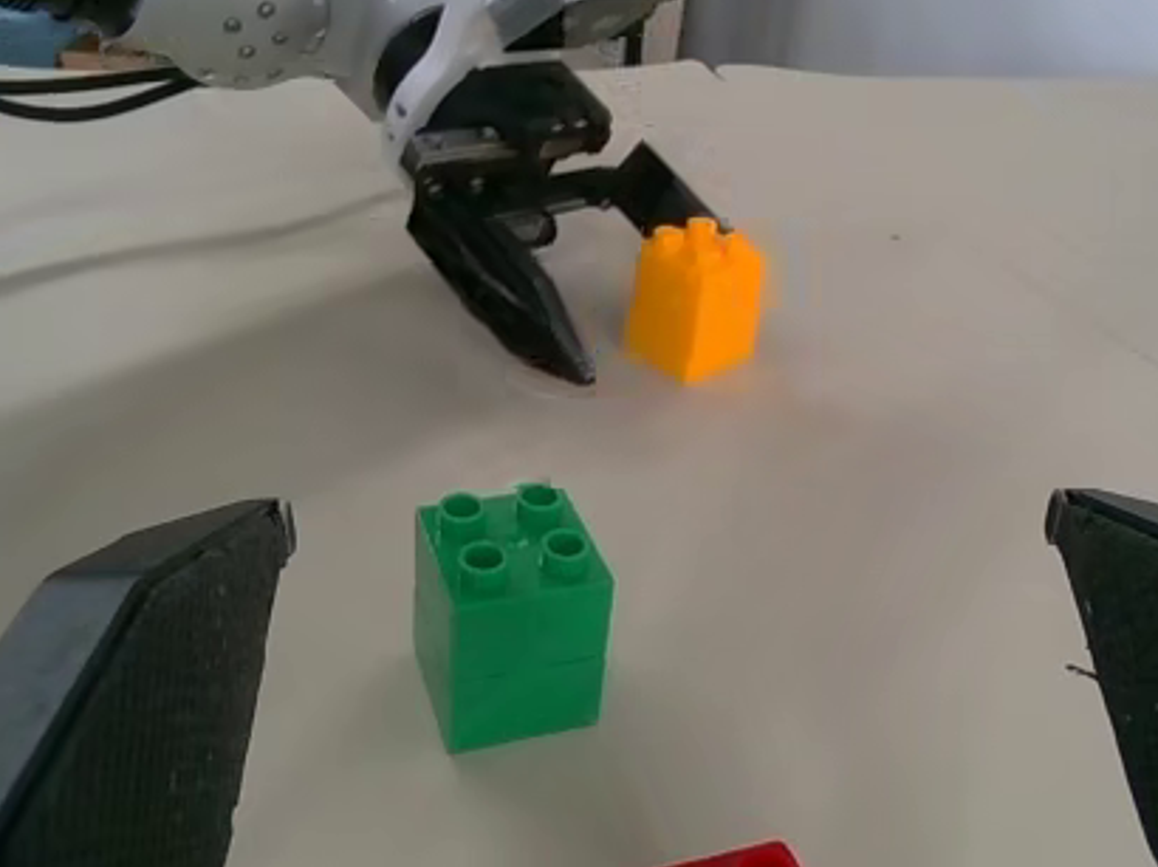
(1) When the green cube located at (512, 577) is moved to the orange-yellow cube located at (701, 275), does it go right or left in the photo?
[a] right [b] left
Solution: a
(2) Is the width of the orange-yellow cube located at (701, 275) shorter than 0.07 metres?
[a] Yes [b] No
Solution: a
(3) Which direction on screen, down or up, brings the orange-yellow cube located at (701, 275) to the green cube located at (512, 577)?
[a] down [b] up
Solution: a
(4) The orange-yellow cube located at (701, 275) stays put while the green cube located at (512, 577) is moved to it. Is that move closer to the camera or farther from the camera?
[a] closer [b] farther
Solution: b
